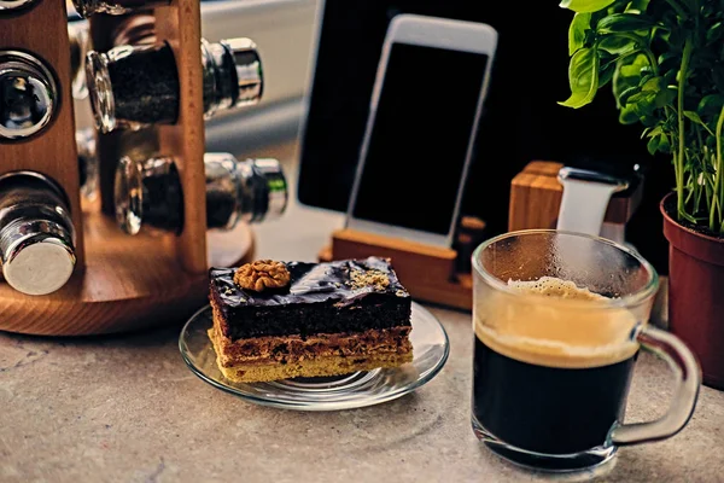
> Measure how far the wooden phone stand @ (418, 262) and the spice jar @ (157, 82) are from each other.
About 180 mm apart.
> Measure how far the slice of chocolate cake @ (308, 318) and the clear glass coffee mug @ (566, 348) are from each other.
About 137 mm apart.
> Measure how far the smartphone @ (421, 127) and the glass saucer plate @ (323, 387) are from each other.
About 191 mm apart.
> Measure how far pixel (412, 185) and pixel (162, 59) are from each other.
About 165 mm apart.
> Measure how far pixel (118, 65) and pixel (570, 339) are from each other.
About 293 mm apart.
